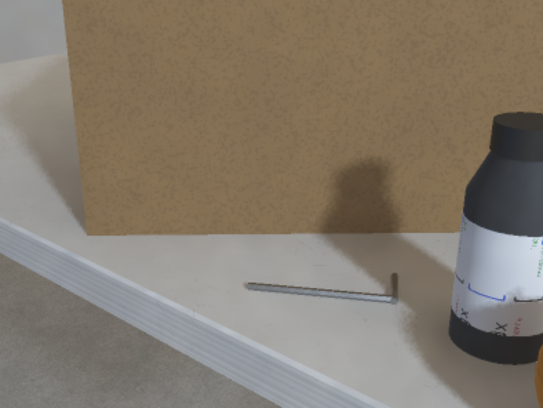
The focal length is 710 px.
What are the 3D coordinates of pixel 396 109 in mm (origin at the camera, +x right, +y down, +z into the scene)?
(74, -56, 430)

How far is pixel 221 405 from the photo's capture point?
68.19 inches

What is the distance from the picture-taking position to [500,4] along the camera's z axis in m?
0.410

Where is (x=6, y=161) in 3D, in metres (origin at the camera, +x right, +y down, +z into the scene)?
(-0.227, -0.036, 0.594)

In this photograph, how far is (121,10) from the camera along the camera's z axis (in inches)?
15.85

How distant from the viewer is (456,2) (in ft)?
1.341

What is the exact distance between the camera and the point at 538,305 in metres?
0.316

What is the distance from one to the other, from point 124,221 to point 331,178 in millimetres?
134

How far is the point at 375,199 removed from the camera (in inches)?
17.77

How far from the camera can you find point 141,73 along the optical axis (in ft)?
1.366

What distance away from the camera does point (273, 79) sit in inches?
16.56
